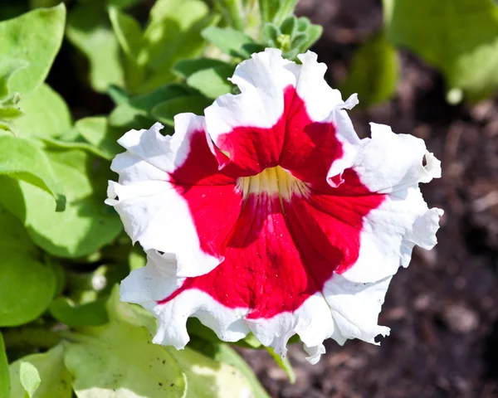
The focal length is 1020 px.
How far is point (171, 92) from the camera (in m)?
0.272
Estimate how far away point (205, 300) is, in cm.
23.4
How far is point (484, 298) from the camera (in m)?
0.342
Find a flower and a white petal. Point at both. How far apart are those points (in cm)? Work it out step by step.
Flower: pixel (273, 213), depth ≈ 24.2 cm
White petal: pixel (158, 195), depth ≈ 22.7 cm
Offset in the image plane ≈ 2.6 cm
Depth offset = 24.2 - 22.7 = 1.5 cm
Distance = √(offset in the image plane² + depth offset²) = √(2.6² + 1.5²) = 3.0 cm
